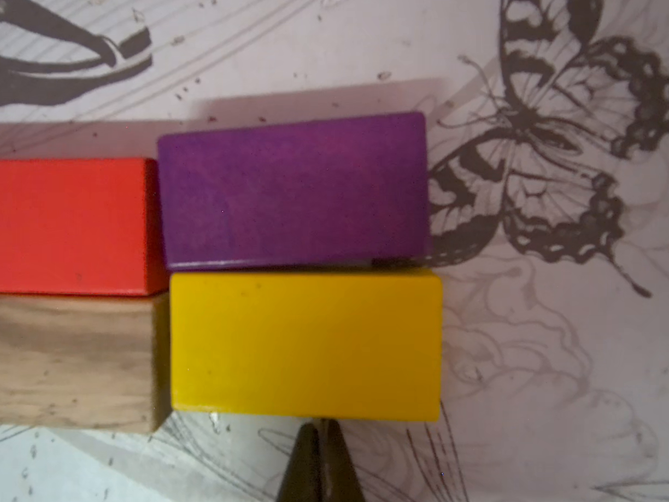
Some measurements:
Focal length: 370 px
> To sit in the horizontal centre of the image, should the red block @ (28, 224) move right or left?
right
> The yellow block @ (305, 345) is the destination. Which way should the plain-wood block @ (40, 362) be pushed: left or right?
right
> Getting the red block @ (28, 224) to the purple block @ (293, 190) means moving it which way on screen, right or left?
right
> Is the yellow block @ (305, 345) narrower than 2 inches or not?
yes
